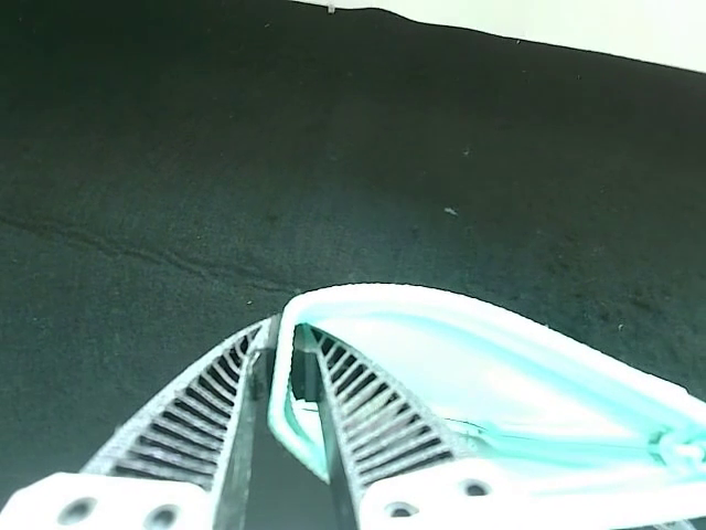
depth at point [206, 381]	108mm.
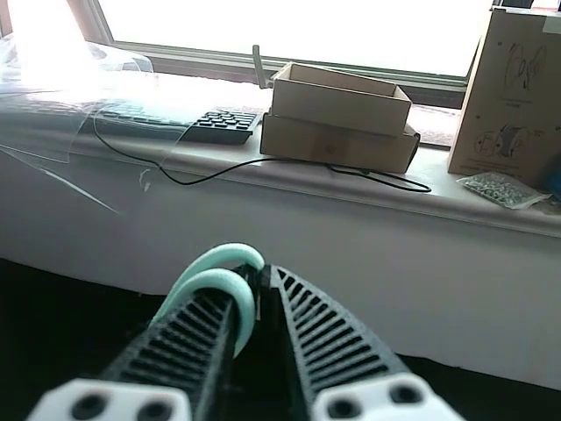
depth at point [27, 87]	588mm.
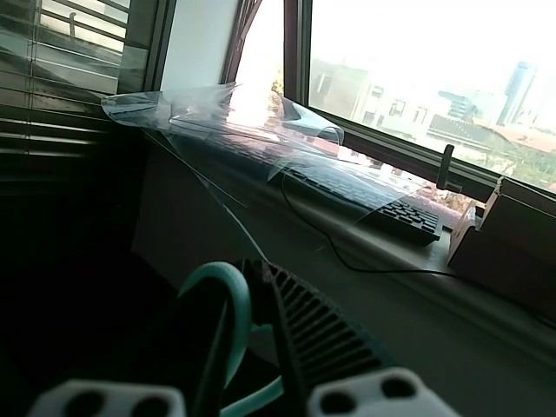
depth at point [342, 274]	466mm.
